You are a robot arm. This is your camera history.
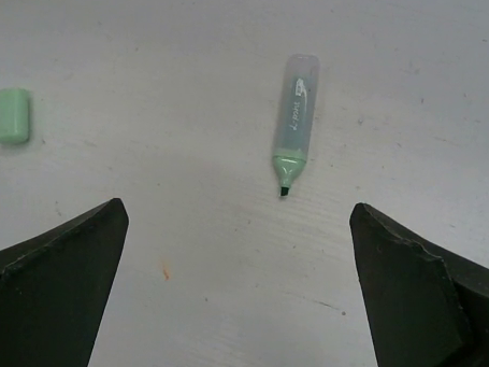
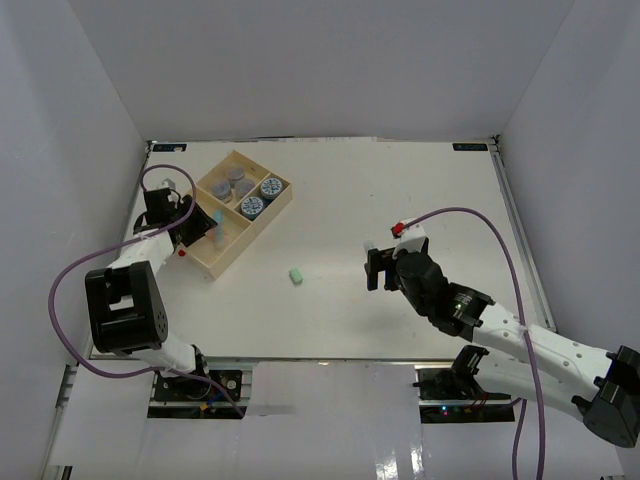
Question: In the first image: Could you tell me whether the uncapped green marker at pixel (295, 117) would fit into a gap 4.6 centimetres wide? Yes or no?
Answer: Yes

